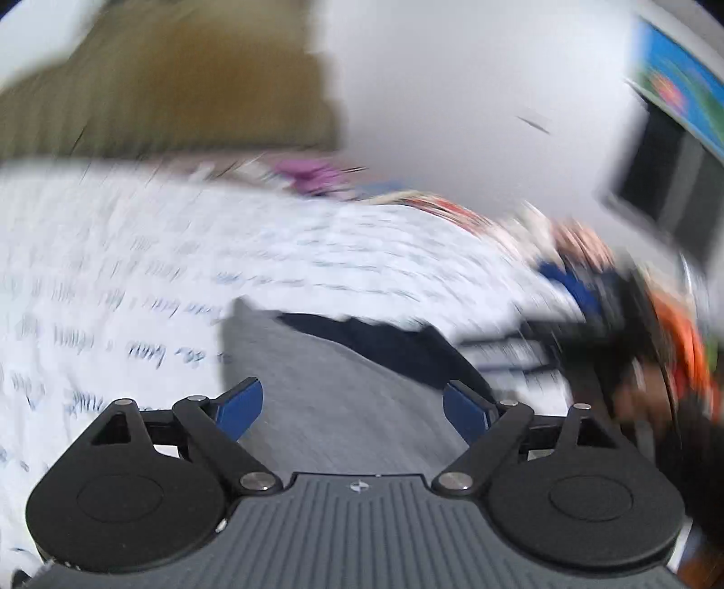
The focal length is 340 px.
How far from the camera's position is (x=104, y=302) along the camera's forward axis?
24.3 centimetres

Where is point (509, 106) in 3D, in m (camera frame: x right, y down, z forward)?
(0.915, -1.183, 1.623)

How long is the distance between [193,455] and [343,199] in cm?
91.8

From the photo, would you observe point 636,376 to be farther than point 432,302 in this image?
No

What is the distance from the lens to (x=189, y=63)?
0.778m

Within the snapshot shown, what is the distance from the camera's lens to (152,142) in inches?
33.11

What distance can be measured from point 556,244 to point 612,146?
4.713 ft

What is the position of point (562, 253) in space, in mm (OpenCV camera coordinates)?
(609, -148, 862)

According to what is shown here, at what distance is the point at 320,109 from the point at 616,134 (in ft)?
5.912

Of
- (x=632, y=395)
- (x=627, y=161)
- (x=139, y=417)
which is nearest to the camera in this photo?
(x=139, y=417)

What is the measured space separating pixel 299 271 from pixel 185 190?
296 millimetres

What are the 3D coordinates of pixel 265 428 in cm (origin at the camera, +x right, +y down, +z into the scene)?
(-6.0, 8.1, 20.4)

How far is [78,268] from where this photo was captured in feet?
0.863

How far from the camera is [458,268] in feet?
1.975

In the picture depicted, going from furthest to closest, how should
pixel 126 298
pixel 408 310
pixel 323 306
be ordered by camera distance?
pixel 408 310 > pixel 323 306 > pixel 126 298

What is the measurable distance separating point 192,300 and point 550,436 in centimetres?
30.7

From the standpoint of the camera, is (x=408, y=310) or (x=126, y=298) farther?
(x=408, y=310)

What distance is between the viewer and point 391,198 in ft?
4.158

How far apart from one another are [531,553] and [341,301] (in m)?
0.359

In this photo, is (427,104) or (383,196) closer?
(383,196)

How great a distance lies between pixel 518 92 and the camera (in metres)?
1.567

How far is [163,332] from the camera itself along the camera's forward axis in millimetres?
247

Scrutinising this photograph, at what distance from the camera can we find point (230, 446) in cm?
7.2
